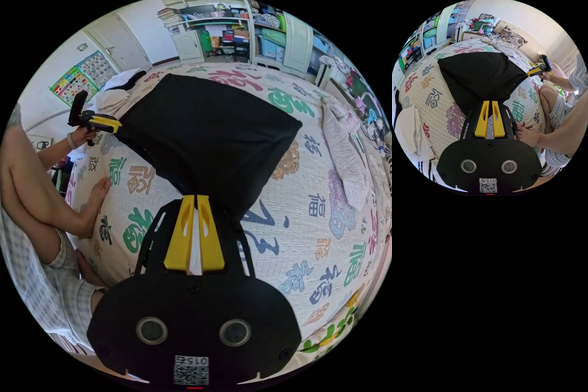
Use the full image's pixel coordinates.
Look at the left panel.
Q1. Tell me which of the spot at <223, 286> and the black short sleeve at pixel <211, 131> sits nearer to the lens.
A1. spot at <223, 286>

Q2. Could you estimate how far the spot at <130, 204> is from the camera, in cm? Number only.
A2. 24.3

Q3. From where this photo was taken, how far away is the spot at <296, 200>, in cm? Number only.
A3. 17.0

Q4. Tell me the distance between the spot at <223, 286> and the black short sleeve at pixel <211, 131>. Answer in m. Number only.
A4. 0.262

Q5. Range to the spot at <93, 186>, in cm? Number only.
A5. 31.8

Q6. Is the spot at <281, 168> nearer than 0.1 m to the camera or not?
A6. no

